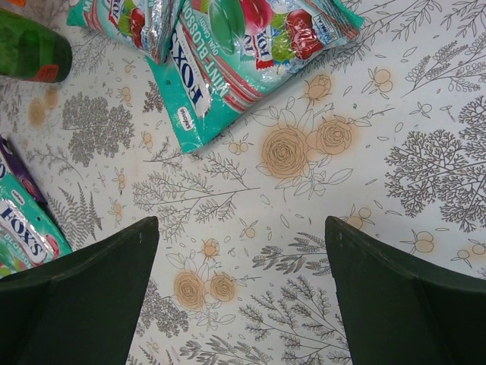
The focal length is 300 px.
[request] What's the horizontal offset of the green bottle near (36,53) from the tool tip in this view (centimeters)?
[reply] Left by 23.0 centimeters
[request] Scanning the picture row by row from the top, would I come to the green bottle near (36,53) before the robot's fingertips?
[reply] Yes
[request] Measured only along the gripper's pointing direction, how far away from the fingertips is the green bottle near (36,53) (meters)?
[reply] 0.241 meters
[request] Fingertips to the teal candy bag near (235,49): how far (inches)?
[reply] 5.7 inches
